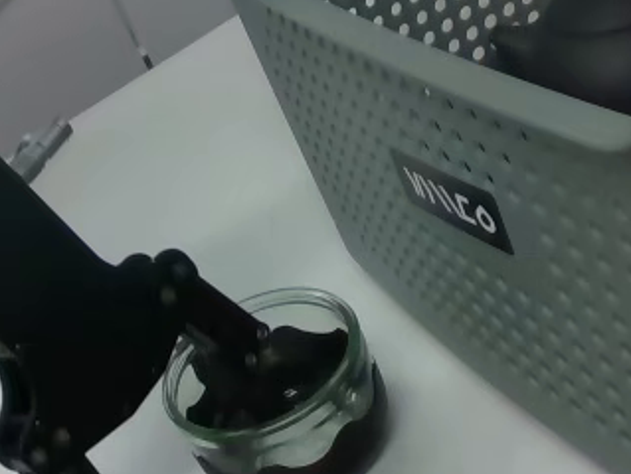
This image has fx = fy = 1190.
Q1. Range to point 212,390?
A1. Depth: 42.6 cm.

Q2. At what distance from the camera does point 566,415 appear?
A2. Point 566,415 sits about 38.0 cm away.

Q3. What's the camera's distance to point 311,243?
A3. Around 55.0 cm.

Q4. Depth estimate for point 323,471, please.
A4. Somewhere near 41.1 cm.

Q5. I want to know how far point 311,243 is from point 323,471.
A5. ~15.9 cm

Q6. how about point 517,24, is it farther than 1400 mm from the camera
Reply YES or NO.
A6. NO

